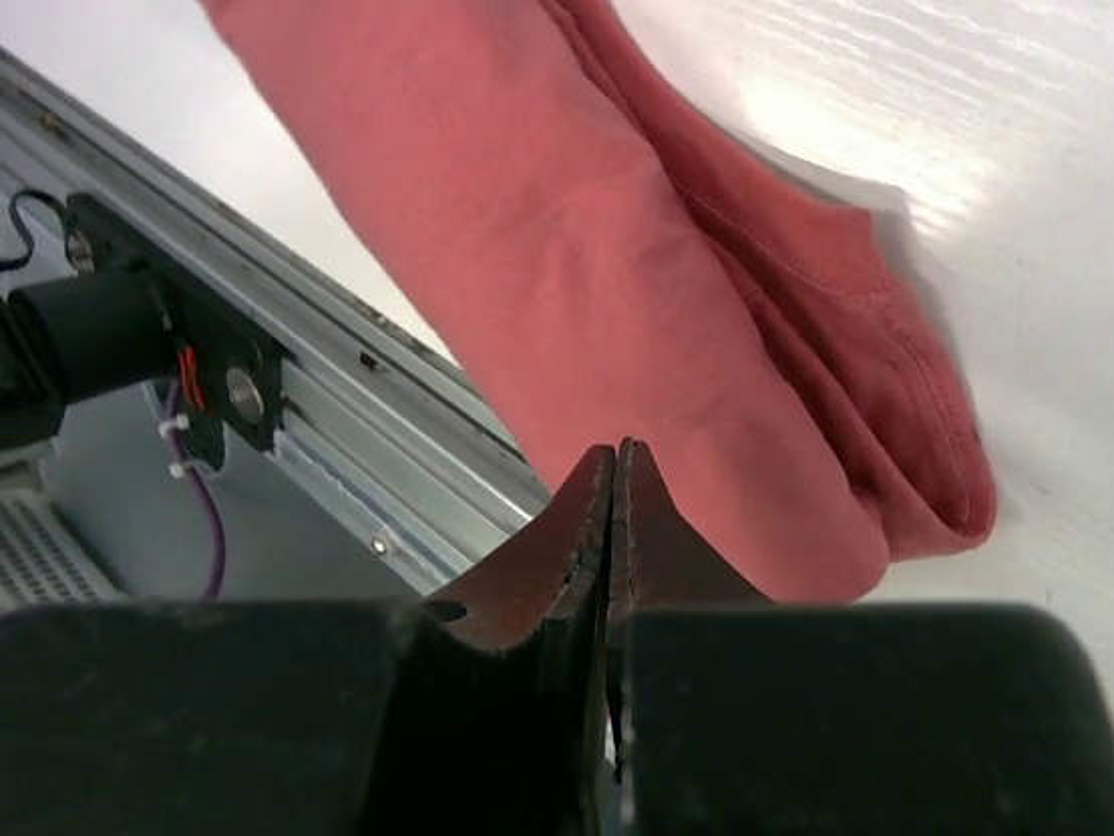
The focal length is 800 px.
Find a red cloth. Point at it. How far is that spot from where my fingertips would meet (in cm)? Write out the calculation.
Where the fingertips would meet: pixel (619, 462), depth ≈ 14.9 cm
Red cloth: pixel (624, 278), depth ≈ 18.7 cm
Ahead = object depth − fingertip depth = 18.7 − 14.9 = 3.8 cm
Right of the fingertips ≈ 0.0 cm
Down from the fingertips ≈ -3.8 cm
Distance = √(ahead² + right² + down²) = √(3.8² + 0.0² + (-3.8)²) = 5.4 cm
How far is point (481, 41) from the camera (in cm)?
19.6
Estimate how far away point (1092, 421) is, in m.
0.17
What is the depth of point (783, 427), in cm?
18.2
